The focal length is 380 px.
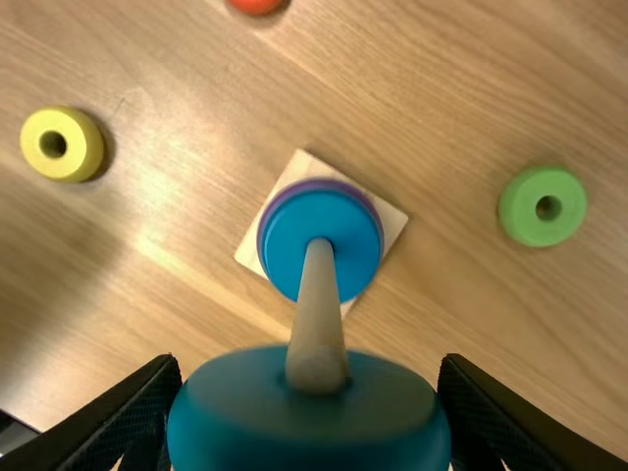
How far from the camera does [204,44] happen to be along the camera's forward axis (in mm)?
245

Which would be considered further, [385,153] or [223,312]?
[223,312]

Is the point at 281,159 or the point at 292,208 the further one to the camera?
the point at 281,159

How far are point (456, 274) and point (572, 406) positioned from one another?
0.144 m

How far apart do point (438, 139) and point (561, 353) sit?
186mm

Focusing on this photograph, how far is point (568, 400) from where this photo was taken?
289mm

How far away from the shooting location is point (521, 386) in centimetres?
28.7

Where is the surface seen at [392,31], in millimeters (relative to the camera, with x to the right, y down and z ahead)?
(54, -131, 241)

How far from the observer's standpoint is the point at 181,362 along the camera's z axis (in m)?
0.287

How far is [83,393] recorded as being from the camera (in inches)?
11.55

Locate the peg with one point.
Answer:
(316,305)

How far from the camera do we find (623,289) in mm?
271

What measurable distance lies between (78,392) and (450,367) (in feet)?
1.013

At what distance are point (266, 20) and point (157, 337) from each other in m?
0.234

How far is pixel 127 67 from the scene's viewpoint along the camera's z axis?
0.814 feet

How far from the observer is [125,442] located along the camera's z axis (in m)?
0.069

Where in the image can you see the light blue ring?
(305, 427)

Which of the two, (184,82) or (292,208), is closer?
(292,208)

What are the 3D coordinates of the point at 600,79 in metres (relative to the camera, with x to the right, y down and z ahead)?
(0.190, -0.102, 0.244)
